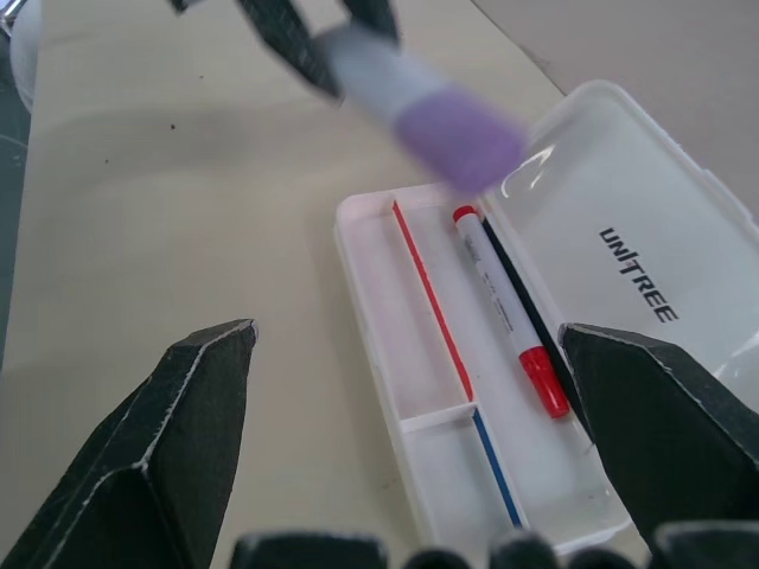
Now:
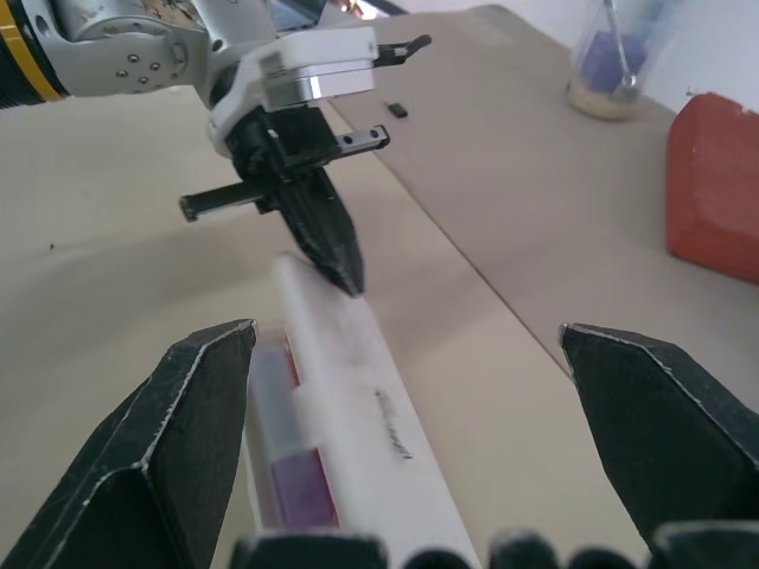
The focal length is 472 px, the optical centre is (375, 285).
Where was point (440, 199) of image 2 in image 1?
[584, 79]
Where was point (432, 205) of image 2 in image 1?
[574, 86]
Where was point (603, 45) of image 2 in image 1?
out of view
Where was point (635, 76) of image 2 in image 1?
out of view
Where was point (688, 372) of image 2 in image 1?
on the gripper
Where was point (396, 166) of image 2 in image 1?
[532, 44]
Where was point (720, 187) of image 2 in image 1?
out of view
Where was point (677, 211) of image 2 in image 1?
out of view
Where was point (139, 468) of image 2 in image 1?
on the gripper
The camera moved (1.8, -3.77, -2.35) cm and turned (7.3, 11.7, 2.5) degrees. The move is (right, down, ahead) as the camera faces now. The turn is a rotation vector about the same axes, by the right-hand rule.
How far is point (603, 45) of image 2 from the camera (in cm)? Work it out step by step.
Same point in image 1: out of view, so can't triangulate
Depth ≈ 50.9 cm
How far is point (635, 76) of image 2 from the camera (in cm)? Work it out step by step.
Same point in image 1: out of view, so can't triangulate
Depth ≈ 51.2 cm
